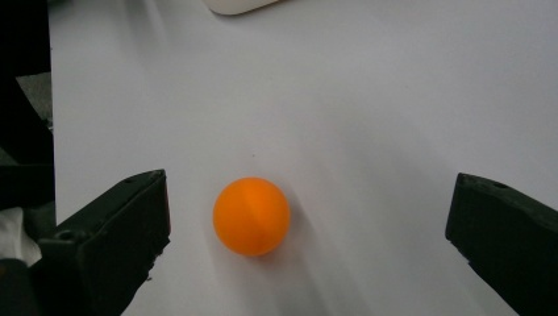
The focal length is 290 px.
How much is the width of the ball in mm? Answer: approx. 38 mm
